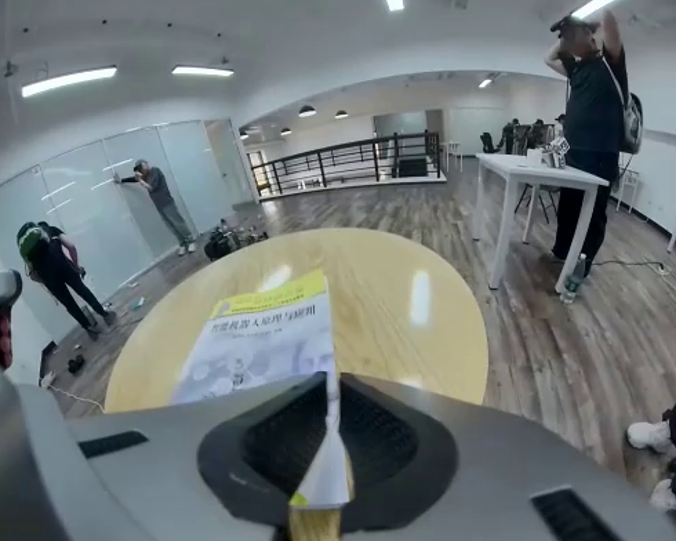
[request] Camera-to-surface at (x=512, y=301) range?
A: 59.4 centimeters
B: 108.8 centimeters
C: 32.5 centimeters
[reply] B: 108.8 centimeters
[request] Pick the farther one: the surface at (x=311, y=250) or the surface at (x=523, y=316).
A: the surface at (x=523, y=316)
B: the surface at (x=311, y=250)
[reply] A: the surface at (x=523, y=316)
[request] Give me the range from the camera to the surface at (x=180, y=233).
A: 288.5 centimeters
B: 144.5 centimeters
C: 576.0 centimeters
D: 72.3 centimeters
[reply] A: 288.5 centimeters
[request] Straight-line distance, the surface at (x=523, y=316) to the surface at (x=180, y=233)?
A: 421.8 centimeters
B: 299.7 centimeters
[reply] A: 421.8 centimeters
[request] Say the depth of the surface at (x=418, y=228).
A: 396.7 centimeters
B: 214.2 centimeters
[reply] B: 214.2 centimeters
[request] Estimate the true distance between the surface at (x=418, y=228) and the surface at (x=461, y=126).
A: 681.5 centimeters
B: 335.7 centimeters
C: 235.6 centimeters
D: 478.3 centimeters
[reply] D: 478.3 centimeters
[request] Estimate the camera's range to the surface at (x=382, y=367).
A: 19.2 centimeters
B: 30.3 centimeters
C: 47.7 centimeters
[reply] A: 19.2 centimeters
